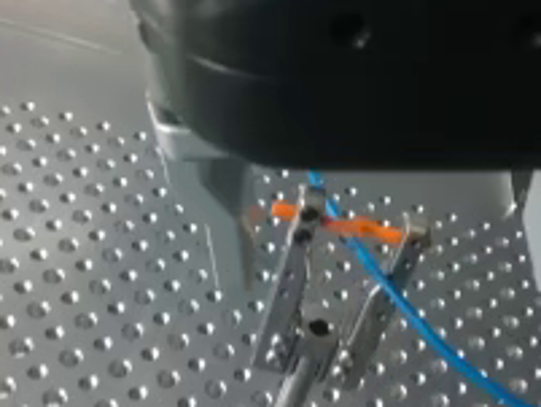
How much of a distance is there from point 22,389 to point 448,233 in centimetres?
23.6

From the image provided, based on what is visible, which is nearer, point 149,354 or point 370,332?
point 370,332

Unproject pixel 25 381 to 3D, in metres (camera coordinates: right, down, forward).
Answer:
(-0.096, 0.070, 0.330)

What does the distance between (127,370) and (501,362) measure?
17.7 cm

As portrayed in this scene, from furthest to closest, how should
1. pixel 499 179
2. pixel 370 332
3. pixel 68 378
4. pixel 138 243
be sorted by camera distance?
pixel 499 179 → pixel 138 243 → pixel 68 378 → pixel 370 332

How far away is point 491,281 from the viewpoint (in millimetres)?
426

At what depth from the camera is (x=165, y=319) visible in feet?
1.208

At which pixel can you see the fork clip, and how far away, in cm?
(316,332), 22.4 cm

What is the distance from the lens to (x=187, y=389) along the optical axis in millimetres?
341

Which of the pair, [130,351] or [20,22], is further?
[20,22]

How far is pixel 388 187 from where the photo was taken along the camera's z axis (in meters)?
0.466

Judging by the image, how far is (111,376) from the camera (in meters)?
0.339

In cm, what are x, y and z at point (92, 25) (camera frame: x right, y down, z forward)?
(-10.9, -10.9, 51.9)

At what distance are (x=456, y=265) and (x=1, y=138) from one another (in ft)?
0.800

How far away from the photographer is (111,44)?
50.9 centimetres

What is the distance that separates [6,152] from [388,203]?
0.202 meters

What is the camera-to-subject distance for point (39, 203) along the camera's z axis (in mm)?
403

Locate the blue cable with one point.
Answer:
(483,378)

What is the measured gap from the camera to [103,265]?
38.1 centimetres
